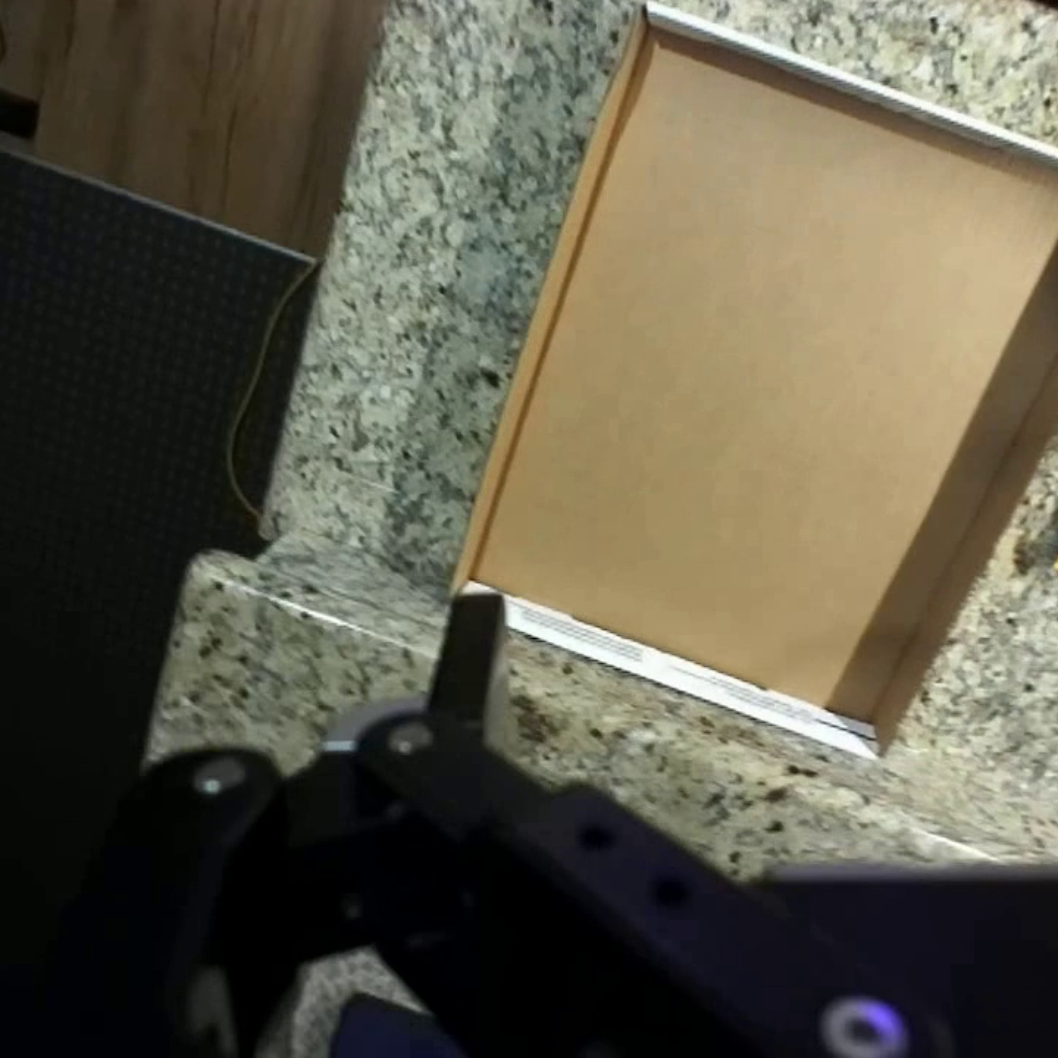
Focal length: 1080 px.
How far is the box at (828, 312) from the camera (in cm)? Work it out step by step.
Real span ≈ 40.6 cm
Opposite edges: (690, 691), (907, 97)
Apparent span = sqrt((907 - 690)^2 + (691 - 97)^2) = 632 px
Depth = focal length * real span / apparent span = 1080 * 40.6 / 632 = 69.4 cm
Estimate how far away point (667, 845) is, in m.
0.092
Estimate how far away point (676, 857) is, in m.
0.090
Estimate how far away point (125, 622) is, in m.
1.837
